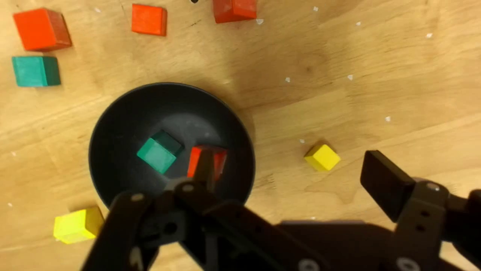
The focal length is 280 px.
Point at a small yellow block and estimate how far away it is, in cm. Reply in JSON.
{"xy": [77, 226], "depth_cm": 33.2}
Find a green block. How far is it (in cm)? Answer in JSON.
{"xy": [35, 69], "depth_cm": 30.1}
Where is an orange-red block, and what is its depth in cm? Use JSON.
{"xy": [40, 23], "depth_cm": 28.7}
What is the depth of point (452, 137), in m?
0.336
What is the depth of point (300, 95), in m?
0.327
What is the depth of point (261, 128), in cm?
33.8
